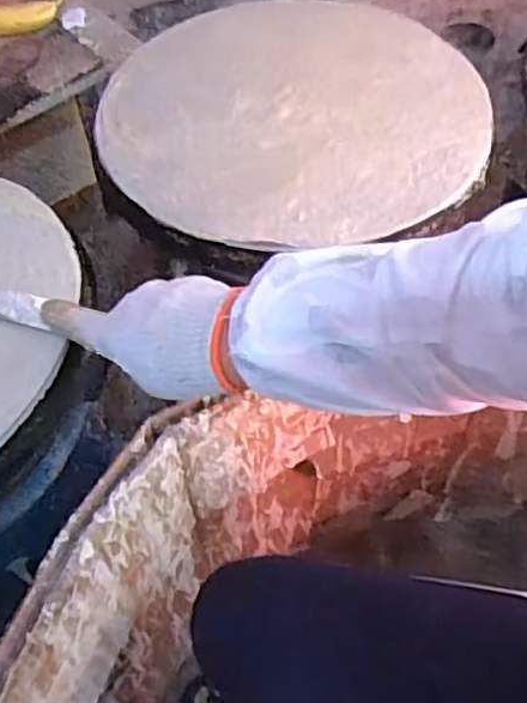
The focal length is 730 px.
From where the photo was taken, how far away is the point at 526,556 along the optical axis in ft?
3.891

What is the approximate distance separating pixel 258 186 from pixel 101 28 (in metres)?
0.484

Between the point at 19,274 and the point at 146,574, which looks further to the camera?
the point at 146,574

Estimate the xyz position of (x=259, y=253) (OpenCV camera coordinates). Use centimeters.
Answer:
(-0.4, -8.7, 64.1)

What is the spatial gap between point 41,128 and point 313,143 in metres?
0.467

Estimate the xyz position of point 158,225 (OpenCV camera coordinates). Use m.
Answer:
(-0.097, -0.116, 0.664)

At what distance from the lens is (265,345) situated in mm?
440

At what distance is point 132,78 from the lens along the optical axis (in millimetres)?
738

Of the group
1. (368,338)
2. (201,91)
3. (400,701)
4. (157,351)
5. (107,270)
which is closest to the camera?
(368,338)

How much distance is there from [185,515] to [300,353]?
363 millimetres

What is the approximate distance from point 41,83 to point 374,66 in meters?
0.414

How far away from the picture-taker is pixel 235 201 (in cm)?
65.7

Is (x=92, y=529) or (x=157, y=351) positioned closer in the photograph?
(x=157, y=351)

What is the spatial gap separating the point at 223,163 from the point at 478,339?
36.4 cm

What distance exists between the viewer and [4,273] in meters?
0.617

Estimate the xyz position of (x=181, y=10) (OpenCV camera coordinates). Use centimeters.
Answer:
(-14.5, -60.9, 125.9)

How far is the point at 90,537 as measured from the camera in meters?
0.590

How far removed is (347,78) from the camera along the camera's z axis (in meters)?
0.758

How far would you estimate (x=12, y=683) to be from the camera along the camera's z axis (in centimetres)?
53.1

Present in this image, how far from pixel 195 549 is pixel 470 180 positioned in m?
0.521

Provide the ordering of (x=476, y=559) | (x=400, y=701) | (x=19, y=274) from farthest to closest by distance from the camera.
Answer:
(x=476, y=559) → (x=19, y=274) → (x=400, y=701)

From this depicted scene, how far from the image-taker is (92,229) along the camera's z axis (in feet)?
4.046

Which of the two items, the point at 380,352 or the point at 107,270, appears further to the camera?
the point at 107,270
